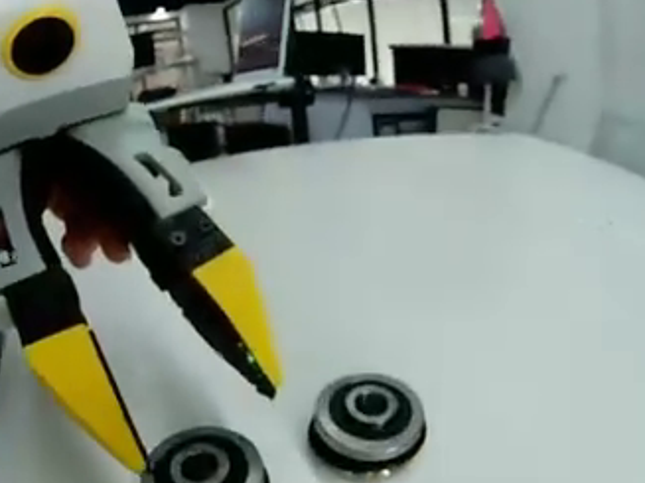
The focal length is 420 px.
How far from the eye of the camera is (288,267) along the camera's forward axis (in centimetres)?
28.9

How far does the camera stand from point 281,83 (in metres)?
0.693

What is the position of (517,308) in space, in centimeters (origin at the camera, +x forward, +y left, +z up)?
(24.6, -12.8, -3.7)

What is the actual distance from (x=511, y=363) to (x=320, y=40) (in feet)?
8.692

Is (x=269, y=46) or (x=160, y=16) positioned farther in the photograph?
(x=160, y=16)

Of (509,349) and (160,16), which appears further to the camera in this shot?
(160,16)

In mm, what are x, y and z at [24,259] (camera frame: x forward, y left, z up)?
(105, 91, -2)

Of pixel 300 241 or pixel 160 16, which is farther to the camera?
pixel 160 16

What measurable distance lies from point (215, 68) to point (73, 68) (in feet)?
15.945

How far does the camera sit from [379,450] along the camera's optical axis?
12.7 cm

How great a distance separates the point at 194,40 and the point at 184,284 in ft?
16.279

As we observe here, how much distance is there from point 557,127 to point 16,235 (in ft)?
7.276

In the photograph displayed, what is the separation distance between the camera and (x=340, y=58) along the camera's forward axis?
100.72 inches

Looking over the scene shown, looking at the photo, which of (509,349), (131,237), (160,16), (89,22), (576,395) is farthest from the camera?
(160,16)

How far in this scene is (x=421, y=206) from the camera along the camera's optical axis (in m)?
0.420

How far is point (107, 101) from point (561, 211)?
477 millimetres

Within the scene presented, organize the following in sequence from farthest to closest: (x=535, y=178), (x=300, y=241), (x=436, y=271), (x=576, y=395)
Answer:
1. (x=535, y=178)
2. (x=300, y=241)
3. (x=436, y=271)
4. (x=576, y=395)

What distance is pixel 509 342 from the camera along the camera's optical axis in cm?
21.3

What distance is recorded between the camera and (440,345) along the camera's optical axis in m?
0.209

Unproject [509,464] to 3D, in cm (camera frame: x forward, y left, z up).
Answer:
(13.8, -8.0, -8.3)

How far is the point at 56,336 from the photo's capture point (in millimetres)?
99

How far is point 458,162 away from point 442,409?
1.745 feet

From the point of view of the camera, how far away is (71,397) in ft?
0.309
